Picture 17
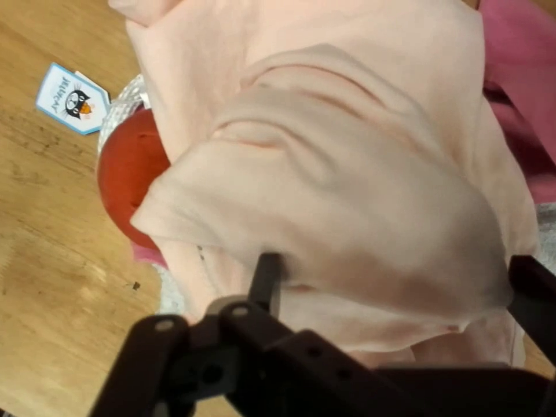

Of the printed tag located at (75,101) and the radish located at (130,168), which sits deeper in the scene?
the printed tag

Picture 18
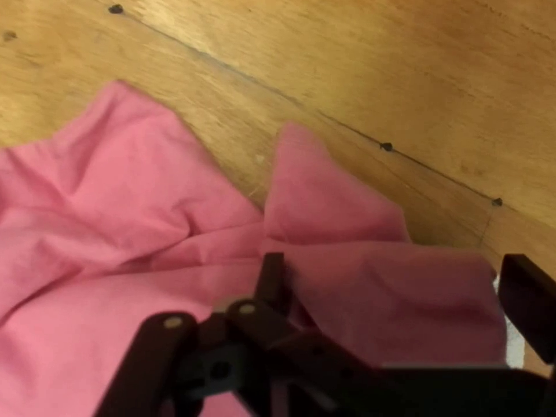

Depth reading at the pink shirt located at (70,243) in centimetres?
17.5 cm

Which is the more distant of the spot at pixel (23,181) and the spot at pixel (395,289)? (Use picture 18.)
the spot at pixel (23,181)

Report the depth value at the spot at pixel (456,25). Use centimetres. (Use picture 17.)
19.5 cm

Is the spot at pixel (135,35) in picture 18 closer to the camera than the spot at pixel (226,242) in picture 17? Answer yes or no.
no

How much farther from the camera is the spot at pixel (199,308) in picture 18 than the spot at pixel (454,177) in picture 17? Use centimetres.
2.3 cm

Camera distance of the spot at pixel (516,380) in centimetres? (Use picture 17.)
8.7 cm

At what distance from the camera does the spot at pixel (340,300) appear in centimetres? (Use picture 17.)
15.6 cm

